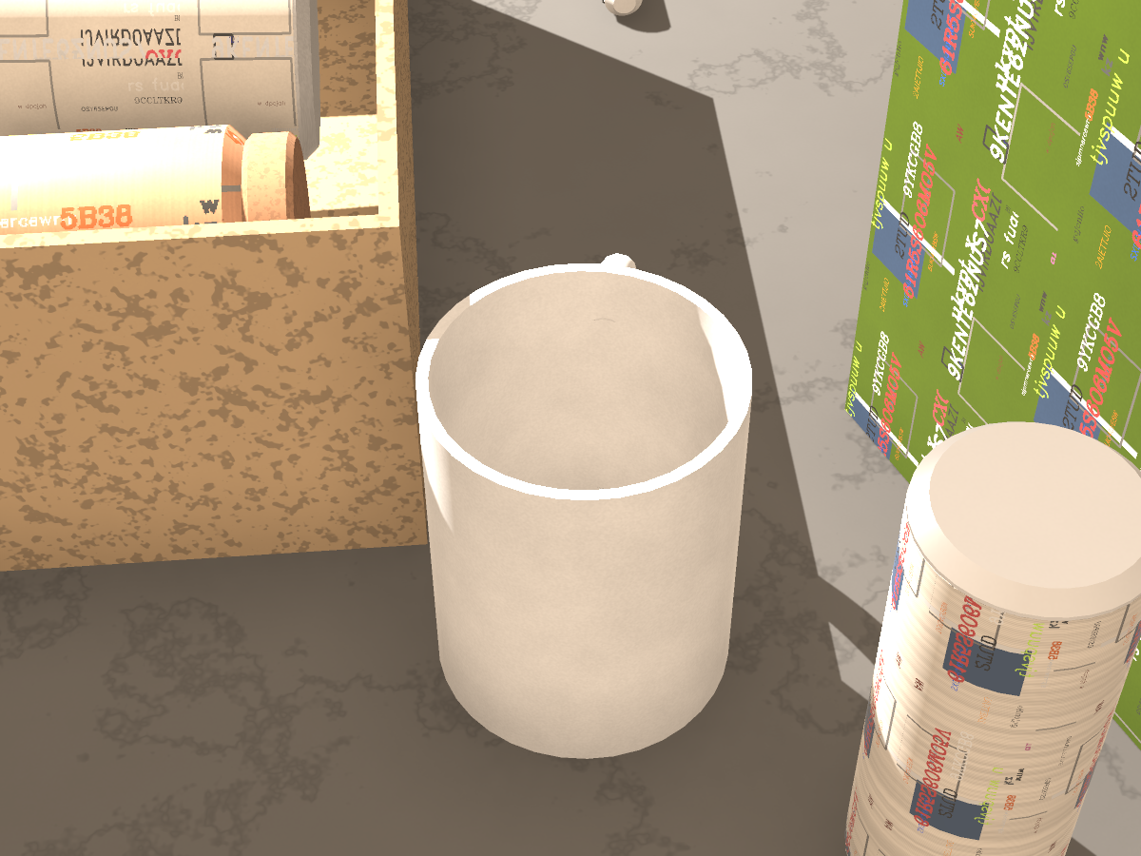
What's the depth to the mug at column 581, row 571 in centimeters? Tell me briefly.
44.6 centimetres or so.

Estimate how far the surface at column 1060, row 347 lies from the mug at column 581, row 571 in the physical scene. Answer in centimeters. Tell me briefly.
Around 13.3 centimetres.

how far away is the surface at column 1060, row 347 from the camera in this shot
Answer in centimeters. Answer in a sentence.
It's about 47.2 centimetres away.

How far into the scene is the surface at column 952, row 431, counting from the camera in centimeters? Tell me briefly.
Looks like 53.4 centimetres.

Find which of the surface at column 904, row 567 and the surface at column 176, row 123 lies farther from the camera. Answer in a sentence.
The surface at column 176, row 123 is further away.

